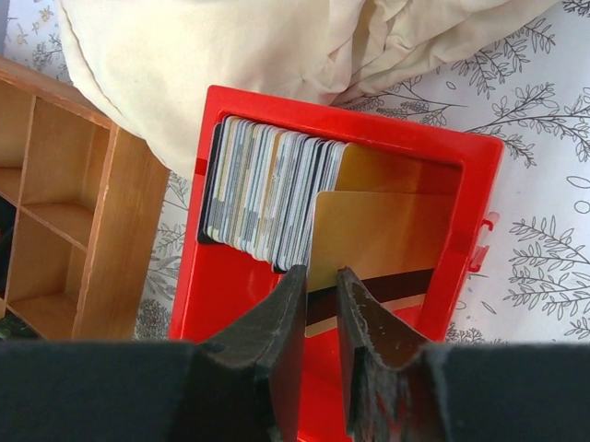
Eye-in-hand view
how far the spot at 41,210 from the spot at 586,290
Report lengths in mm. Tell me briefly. Approximately 349 mm.
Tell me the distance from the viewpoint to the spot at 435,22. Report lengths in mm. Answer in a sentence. I'd estimate 178 mm.
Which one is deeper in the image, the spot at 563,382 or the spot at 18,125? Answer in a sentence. The spot at 18,125 is farther.
